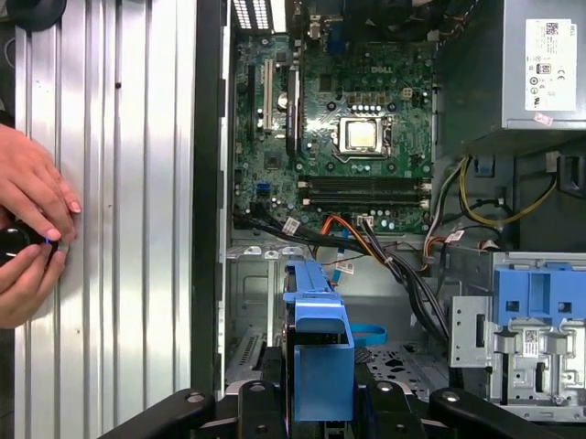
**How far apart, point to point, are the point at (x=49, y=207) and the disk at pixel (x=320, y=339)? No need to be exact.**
Approximately 43 cm.

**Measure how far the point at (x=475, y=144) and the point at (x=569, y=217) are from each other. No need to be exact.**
They're about 11 cm apart.

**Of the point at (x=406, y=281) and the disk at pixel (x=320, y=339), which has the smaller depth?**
The disk at pixel (x=320, y=339), I think.

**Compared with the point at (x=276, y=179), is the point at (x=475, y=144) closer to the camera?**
Yep

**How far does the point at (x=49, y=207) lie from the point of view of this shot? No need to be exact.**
43 cm from the camera.

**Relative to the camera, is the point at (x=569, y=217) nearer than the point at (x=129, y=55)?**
Yep

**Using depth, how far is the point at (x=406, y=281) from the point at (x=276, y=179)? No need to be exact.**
Roughly 19 cm in a straight line.

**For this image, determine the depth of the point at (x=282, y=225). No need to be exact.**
It's about 38 cm away.

